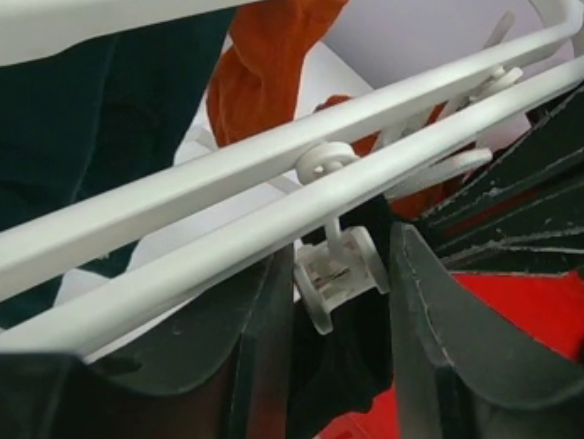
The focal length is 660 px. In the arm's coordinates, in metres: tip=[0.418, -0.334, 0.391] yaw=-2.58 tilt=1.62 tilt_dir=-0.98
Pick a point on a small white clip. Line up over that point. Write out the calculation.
Small white clip: pixel (336, 267)
Going straight down, the gripper lands at: (340, 242)
Gap right in the picture ~ 0.002 m
Gap up in the picture ~ -0.002 m
Picture right, in the arm's axes = (cos(yaw), sin(yaw)) = (cos(-2.58), sin(-2.58)) = (-0.846, -0.533)
Picture up, in the arm's axes = (-sin(yaw), cos(yaw)) = (0.533, -0.846)
Move = gap right * picture right + gap up * picture up = 0.002 * (-0.846, -0.533) + (-0.002) * (0.533, -0.846) = (-0.003, 0.001) m
Target = tip + move = (0.418, -0.334) + (-0.003, 0.001) = (0.415, -0.333) m
Length of the move = sqrt((-0.003)**2 + 0.001**2) = 0.003 m
Lined up to begin with (within 0.02 m)? 0.003 < 0.02, so yes
